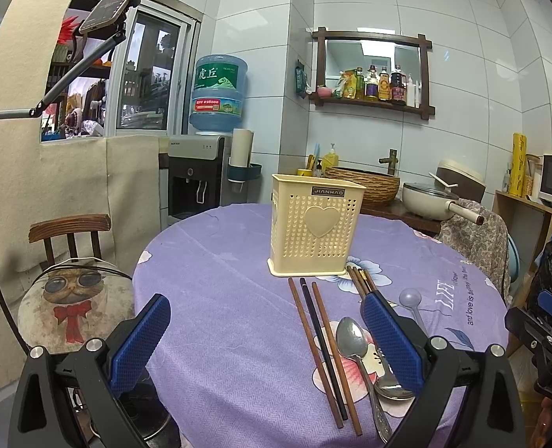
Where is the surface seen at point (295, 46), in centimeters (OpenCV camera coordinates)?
(11.7, -97.7, 105.9)

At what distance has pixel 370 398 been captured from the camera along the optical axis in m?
0.167

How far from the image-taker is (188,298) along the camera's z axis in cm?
29.7

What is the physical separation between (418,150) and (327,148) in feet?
1.877

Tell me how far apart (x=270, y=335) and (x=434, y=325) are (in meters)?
0.222

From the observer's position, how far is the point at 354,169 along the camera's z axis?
1301mm

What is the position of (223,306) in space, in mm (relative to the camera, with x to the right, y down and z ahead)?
(-67, 107, 293)

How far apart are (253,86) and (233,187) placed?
0.560m

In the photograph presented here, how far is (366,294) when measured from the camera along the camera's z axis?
0.341 meters

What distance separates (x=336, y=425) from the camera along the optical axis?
0.141m

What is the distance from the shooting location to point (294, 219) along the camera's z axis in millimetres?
356

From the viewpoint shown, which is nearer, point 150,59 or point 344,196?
point 344,196

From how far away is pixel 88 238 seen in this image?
30.48 inches

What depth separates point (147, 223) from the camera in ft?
3.531

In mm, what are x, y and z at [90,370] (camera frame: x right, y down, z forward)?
(-56, 45, 47)

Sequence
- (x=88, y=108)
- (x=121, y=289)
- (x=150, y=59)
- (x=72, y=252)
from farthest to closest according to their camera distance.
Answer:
(x=150, y=59)
(x=88, y=108)
(x=72, y=252)
(x=121, y=289)

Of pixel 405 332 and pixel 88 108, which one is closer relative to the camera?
pixel 405 332

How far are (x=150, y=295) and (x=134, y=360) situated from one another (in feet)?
0.841

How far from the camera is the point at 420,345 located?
6.5cm

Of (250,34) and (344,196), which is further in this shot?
(250,34)

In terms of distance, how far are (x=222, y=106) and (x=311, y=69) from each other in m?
0.739

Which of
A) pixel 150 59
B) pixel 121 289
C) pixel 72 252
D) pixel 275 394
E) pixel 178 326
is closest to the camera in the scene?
pixel 275 394

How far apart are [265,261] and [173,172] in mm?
878
